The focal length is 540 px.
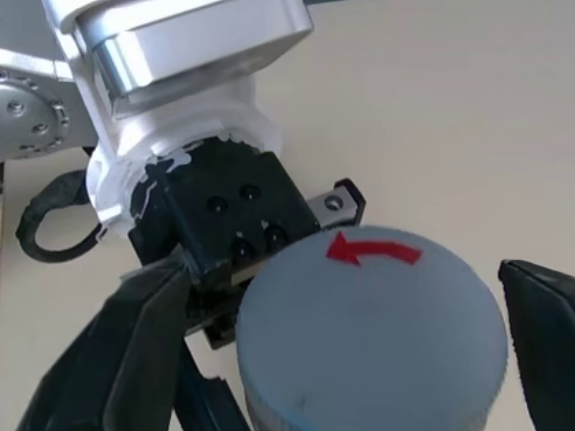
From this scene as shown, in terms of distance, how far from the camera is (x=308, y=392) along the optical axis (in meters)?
0.092

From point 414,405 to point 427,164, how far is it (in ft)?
1.337

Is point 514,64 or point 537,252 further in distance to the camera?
point 514,64

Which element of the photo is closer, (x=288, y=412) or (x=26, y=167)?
(x=288, y=412)

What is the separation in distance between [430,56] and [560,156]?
208 mm

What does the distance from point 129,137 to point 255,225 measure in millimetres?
49

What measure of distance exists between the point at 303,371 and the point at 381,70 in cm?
54.9

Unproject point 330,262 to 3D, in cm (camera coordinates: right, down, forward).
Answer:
(0.9, 1.0, 11.3)

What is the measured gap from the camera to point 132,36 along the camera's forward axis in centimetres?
13.0

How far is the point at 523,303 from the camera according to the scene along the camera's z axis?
0.110 m

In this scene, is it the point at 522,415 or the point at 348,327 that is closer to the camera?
the point at 348,327

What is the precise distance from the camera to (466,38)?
0.657 metres

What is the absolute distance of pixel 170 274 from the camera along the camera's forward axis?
11.4 centimetres

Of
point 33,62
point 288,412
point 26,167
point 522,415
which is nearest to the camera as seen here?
point 288,412

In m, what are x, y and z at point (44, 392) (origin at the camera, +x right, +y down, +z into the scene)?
(-0.036, 0.026, 0.079)

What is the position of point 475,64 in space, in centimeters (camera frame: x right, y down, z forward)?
(21.1, -16.9, 60.8)

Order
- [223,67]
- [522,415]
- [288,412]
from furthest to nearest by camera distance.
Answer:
[522,415] > [223,67] > [288,412]

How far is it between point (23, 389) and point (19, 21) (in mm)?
217

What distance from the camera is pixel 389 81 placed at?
1.912ft

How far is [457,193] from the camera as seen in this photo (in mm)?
447

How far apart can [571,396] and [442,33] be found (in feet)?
2.126

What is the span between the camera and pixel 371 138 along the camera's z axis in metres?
0.506

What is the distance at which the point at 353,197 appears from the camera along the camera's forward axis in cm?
19.3
